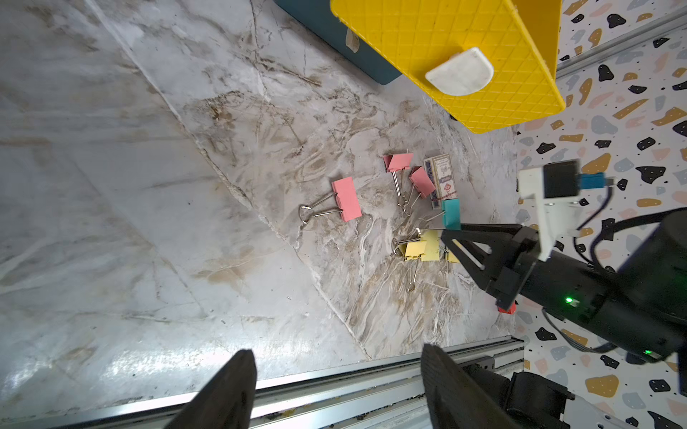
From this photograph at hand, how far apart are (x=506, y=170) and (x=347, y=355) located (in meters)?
0.632

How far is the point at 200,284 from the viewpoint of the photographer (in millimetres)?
220

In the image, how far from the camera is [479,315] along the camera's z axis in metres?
0.530

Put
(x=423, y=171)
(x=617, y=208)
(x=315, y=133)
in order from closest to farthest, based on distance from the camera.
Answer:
(x=315, y=133), (x=423, y=171), (x=617, y=208)

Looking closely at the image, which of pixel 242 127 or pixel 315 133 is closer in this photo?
pixel 242 127

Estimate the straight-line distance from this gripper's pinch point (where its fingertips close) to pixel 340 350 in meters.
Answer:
0.236

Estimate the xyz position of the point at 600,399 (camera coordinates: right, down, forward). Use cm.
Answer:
(59.7, 37.4, 54.7)

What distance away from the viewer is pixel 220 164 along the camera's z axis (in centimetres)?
23.4

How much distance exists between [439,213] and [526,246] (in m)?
0.206

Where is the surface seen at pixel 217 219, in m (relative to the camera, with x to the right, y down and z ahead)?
(-0.117, -0.004, 0.231)

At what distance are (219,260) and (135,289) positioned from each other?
0.208ft

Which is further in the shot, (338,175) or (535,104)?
(338,175)

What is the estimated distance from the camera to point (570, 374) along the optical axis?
590 mm

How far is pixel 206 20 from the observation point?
0.761 ft

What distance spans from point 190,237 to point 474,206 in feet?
1.793

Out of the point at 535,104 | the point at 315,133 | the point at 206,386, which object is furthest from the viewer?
the point at 315,133

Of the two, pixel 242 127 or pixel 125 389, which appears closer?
pixel 125 389

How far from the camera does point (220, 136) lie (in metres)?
0.235

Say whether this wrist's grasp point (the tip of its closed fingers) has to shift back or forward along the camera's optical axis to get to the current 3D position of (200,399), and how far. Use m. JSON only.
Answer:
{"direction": "back", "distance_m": 0.026}

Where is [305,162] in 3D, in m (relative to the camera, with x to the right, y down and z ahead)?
(-0.041, -0.068, 0.289)

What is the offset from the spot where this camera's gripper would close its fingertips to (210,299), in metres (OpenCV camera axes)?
(-0.121, 0.015, 0.130)

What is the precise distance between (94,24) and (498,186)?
74.3cm

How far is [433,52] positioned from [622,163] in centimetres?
76.8

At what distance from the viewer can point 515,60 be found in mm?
150

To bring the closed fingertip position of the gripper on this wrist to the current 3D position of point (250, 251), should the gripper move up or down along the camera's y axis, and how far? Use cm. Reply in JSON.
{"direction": "up", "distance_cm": 2.3}

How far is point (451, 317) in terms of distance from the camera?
18.28 inches

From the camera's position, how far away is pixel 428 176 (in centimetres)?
43.1
